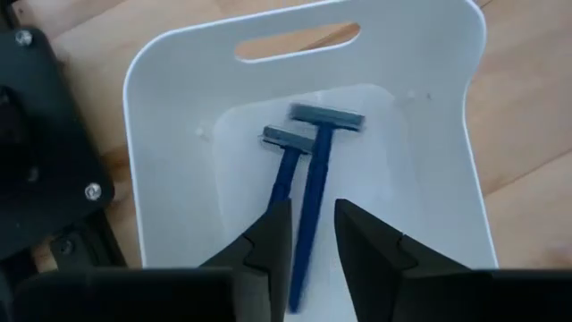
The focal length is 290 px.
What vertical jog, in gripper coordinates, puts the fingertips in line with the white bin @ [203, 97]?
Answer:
34 mm up
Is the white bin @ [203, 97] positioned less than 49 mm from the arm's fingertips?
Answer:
Nope
